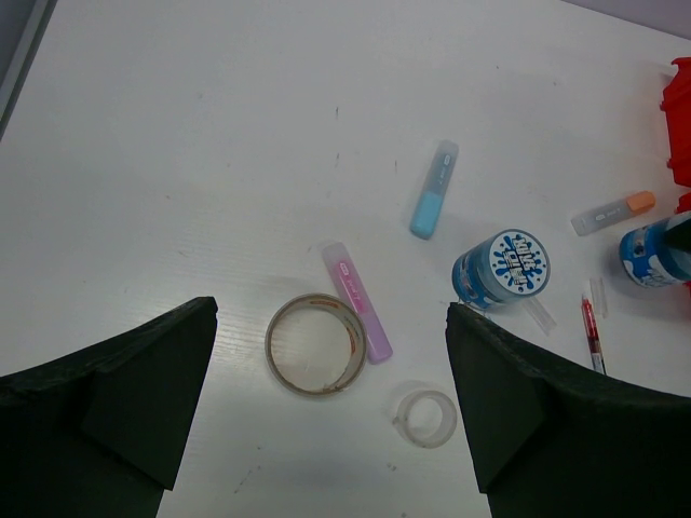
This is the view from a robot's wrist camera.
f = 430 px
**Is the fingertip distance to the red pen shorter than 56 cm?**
yep

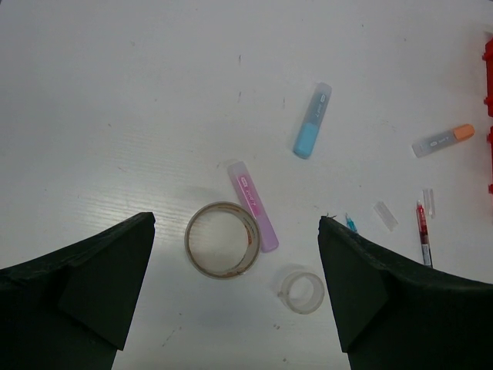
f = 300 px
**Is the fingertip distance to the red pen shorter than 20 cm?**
nope

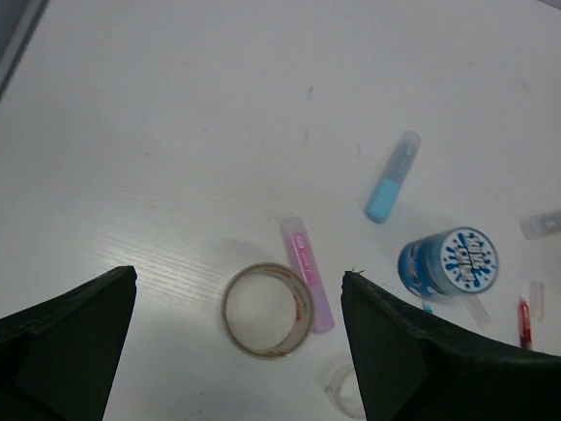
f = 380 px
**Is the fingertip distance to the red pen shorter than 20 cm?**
nope

